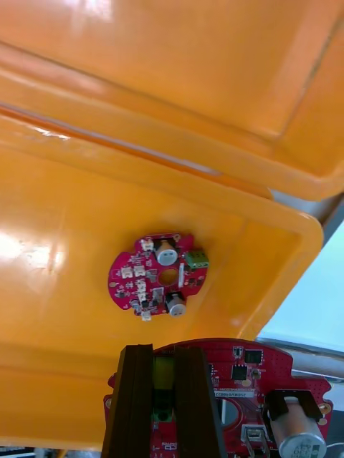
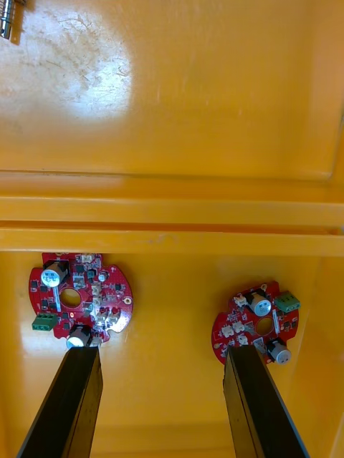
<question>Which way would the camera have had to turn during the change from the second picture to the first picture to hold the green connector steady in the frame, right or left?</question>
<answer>Right.</answer>
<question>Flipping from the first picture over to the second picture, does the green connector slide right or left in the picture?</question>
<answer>Left.</answer>
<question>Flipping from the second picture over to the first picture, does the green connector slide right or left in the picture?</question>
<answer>Right.</answer>
